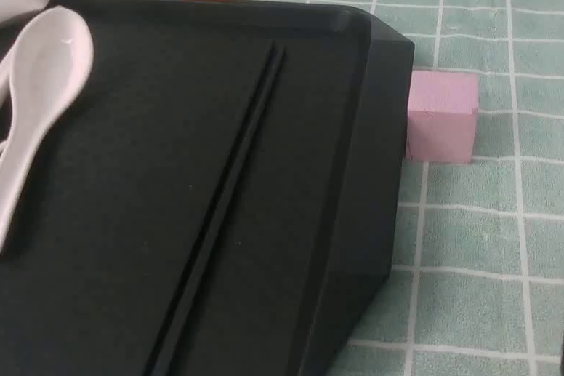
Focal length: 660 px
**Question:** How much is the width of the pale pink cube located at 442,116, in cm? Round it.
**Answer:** I'd estimate 3 cm.

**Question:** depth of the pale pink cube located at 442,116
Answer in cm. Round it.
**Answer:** Estimated at 31 cm.

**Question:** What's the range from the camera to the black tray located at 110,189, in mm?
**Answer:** That's 319 mm.

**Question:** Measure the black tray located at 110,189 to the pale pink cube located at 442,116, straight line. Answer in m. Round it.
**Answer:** They're about 0.16 m apart.

